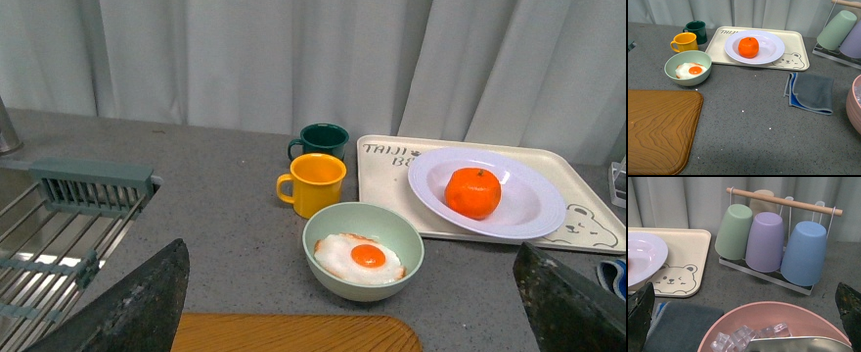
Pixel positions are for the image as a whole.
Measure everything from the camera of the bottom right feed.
Give the two-axis move, ignoring depth, that centers the gripper on the pink bowl at (x=728, y=324). Move the gripper 0.001 m left and 0.187 m down.
Robot self-check: advance 0.2 m in gripper direction; still short of the pink bowl at (x=728, y=324)? (Y/N) N
